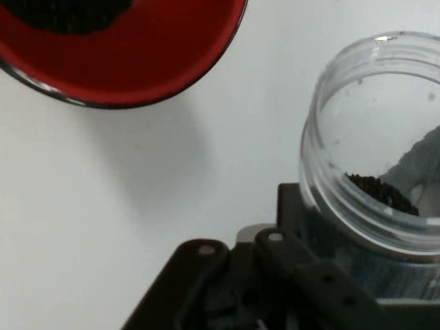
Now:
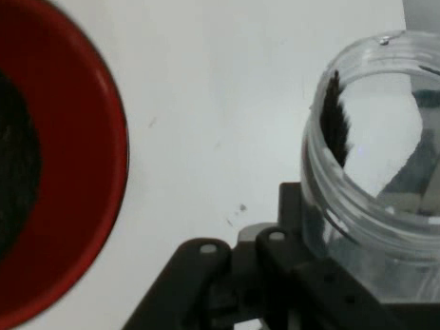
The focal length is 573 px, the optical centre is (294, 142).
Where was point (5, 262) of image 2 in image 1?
[133, 57]
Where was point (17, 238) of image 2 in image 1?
[145, 38]
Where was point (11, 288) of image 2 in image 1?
[138, 76]
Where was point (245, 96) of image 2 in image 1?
out of view
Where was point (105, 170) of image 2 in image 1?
out of view
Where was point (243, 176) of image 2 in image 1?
[359, 36]
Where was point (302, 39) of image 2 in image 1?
out of view
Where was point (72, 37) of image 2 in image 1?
out of view
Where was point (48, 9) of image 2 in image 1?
out of view
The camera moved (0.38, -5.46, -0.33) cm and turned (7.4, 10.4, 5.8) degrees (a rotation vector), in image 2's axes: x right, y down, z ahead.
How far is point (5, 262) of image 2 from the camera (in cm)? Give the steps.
Match in image 1: (133, 57)
Lens distortion: small
Without the rotation = (133, 57) rotated by (-7.4, -10.4, -5.8) degrees = (11, 151)
Disparity in y = 151 - 262 = -111 px
Pixels from centre = 151 - 142 = 9 px
Depth = (focal length * move down - pixels from centre * move ahead) / disparity = (573 * (-5.46) - 9 * (-0.33)) / (-111) = (-3128.58 - (-2.97)) / (-111) = -3125.61 / (-111) = 28.2 cm
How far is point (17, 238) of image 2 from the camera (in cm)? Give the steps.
Match in image 1: (145, 38)
Lens distortion: small
Without the rotation = (145, 38) rotated by (-7.4, -10.4, -5.8) degrees = (23, 131)
Disparity in y = 131 - 238 = -107 px
Pixels from centre = 131 - 142 = -11 px
Depth = (focal length * move down - pixels from centre * move ahead) / disparity = (573 * (-5.46) - (-11) * (-0.33)) / (-107) = (-3128.58 - 3.63) / (-107) = -3132.21 / (-107) = 29.3 cm
